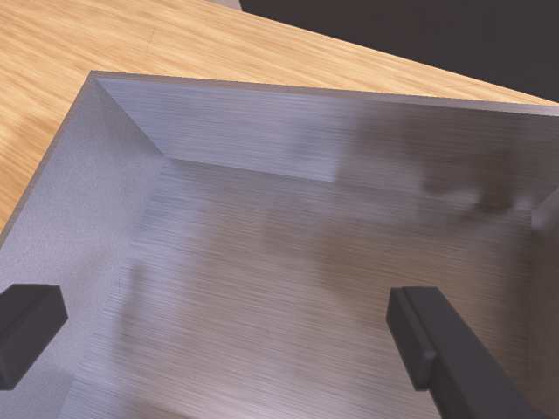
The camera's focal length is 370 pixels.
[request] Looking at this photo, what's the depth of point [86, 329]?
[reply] It's roughly 21.9 cm from the lens.
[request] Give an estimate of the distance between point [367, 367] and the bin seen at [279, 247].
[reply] Best guess: 8.2 cm.
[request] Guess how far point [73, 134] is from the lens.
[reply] I'd say 18.8 cm.
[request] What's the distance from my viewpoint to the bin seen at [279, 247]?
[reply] Looks like 22.5 cm.
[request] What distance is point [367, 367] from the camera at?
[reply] 19.0 cm from the camera.
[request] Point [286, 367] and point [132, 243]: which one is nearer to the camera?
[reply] Should be point [286, 367].
